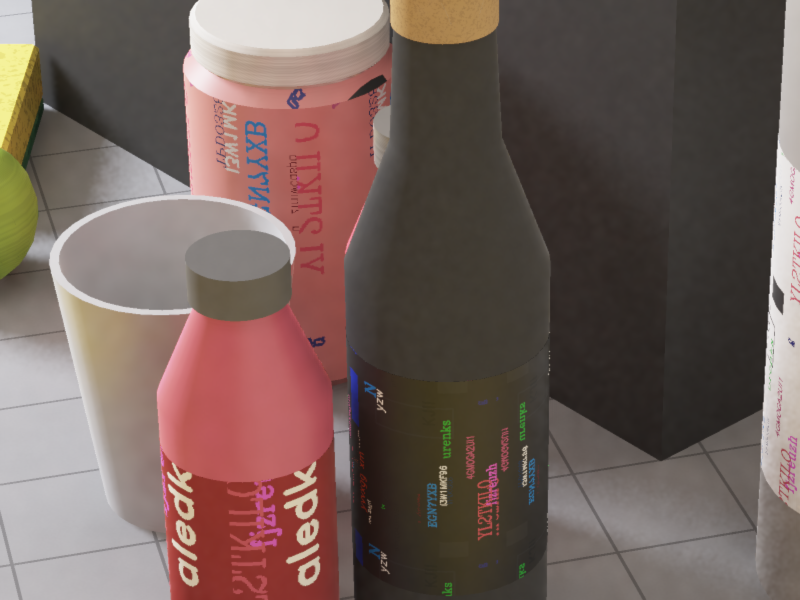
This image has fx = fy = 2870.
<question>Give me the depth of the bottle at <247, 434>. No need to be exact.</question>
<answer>roughly 82 cm</answer>
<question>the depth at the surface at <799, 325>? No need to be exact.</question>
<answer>roughly 86 cm</answer>
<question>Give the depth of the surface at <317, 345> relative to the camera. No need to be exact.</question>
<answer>roughly 102 cm</answer>
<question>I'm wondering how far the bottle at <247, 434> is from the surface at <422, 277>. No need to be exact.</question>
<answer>roughly 7 cm</answer>
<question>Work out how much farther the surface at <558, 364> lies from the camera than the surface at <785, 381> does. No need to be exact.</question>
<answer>roughly 14 cm</answer>
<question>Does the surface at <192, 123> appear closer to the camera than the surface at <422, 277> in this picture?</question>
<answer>no</answer>
